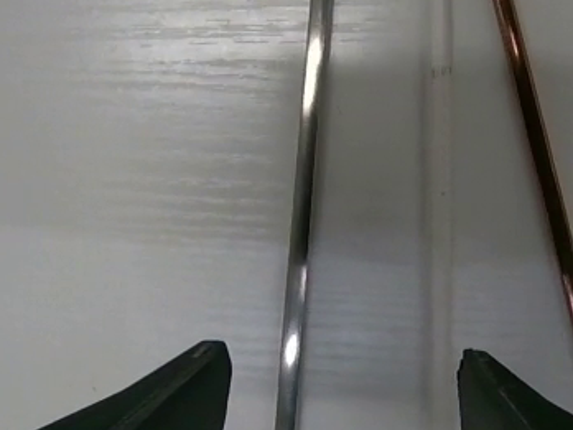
[request] Where along the depth axis is the spot at pixel (132, 12), counting from the camera? Tell me briefly.
[reply] About 17 centimetres from the camera.
[request] I need to know if the spot at pixel (290, 219) is closer than 30 centimetres to the camera.
[reply] yes
[request] the depth at the spot at pixel (298, 261)? Answer in a sentence.
[reply] The camera is 18 centimetres from the spot at pixel (298, 261).
[request] Report the depth value at the spot at pixel (427, 322). Tell me briefly.
[reply] 18 centimetres or so.
[request] Camera distance of the spot at pixel (114, 88)? Tell me briefly.
[reply] 17 centimetres from the camera.
[request] If I'm looking through this camera, how far away is the spot at pixel (565, 320)? Answer in a sentence.
[reply] It's 17 centimetres away.
[request] Could you estimate how far the spot at pixel (298, 420) is from the camera? Answer in a sentence.
[reply] It's 19 centimetres away.
